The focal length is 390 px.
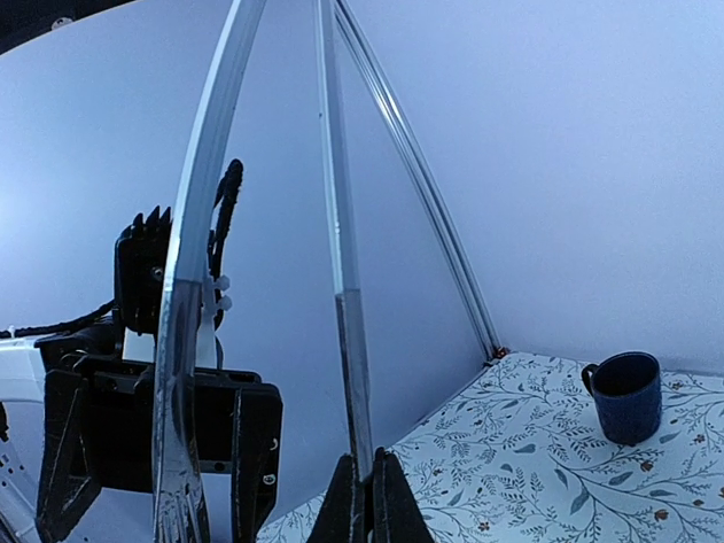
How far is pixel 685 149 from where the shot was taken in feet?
1.081

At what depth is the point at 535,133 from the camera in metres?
0.507

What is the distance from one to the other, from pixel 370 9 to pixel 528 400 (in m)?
0.767

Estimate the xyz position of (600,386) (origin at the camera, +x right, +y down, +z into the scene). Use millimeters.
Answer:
(298, 144, 413)

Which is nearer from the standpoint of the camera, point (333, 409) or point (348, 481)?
point (348, 481)

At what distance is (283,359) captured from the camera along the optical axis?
625 mm

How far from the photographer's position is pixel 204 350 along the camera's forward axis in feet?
0.768

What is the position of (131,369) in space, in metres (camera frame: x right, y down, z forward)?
(-0.114, 0.048, 0.166)

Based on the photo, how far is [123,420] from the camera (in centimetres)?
15.5

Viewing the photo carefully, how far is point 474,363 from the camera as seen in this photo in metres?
0.796

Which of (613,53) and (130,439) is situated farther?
(613,53)

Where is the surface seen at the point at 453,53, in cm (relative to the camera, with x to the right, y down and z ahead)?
(14.9, -35.3, 55.5)

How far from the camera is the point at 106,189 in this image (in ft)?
1.682

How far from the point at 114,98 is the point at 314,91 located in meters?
0.363

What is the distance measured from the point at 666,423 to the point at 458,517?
287 mm

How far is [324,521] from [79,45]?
0.780 meters

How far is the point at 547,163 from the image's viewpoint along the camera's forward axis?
0.514 m

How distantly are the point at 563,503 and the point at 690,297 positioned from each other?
309mm

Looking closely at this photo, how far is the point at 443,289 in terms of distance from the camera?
0.773 metres

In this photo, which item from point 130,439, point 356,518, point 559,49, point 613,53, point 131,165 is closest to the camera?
point 356,518

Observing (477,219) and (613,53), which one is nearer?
(613,53)

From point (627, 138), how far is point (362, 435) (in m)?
0.496

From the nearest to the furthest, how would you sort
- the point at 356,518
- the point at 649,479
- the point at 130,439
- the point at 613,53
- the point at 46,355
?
the point at 356,518
the point at 130,439
the point at 46,355
the point at 649,479
the point at 613,53
